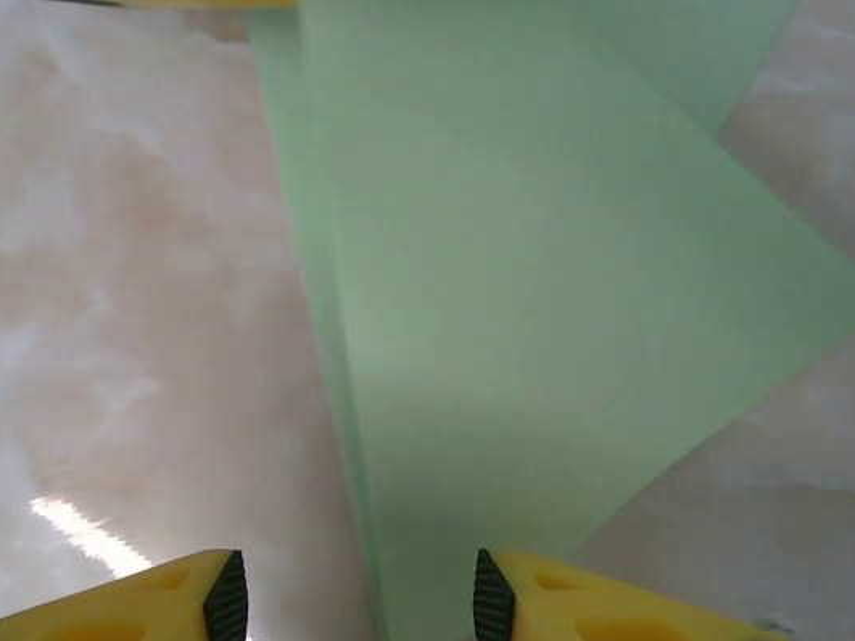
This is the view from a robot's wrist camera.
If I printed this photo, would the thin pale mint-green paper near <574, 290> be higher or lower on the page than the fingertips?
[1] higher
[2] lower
1
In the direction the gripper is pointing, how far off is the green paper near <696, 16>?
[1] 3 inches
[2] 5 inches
1
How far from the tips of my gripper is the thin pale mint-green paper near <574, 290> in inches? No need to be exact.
3 inches
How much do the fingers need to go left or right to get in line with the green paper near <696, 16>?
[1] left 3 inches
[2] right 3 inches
2
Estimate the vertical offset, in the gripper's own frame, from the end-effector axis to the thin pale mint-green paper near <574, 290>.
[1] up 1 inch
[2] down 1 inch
1
